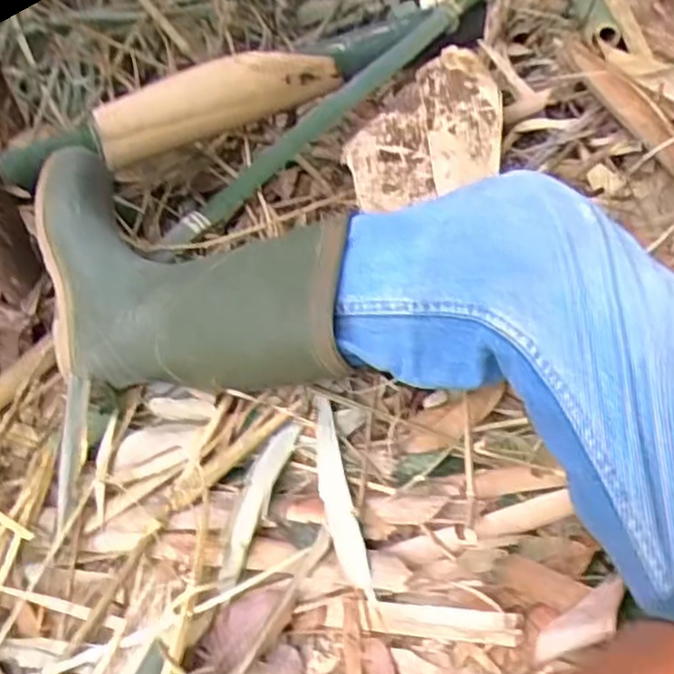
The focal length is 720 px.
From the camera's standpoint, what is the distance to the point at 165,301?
637 mm

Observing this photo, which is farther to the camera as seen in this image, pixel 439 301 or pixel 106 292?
pixel 106 292

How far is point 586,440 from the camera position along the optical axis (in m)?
0.46

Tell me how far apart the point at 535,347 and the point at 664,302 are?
0.09m

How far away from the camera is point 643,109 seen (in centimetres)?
72.8

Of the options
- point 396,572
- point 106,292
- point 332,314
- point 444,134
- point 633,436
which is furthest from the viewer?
point 444,134

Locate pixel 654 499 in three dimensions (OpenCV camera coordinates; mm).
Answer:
(189, 97, 430)

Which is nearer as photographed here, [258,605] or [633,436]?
[633,436]

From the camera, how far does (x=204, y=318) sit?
0.61 meters

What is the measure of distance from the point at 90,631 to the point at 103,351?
0.24 metres

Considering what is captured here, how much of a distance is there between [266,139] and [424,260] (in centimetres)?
51.6

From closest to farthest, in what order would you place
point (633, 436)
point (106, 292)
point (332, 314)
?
point (633, 436)
point (332, 314)
point (106, 292)

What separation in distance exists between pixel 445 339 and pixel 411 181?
25.8 cm

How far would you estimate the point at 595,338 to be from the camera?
464mm

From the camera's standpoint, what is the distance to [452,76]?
0.77 m

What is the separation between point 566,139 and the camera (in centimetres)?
75.6

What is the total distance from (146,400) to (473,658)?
1.234 feet

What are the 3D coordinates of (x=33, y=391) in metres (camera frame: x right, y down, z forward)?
(-0.307, 0.055, 0.730)

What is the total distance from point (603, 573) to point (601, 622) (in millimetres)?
70

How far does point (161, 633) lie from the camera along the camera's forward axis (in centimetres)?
50.0

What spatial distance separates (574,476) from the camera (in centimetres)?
47.0

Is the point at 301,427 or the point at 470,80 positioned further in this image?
the point at 470,80

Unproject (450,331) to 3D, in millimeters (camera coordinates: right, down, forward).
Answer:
(84, -4, 533)
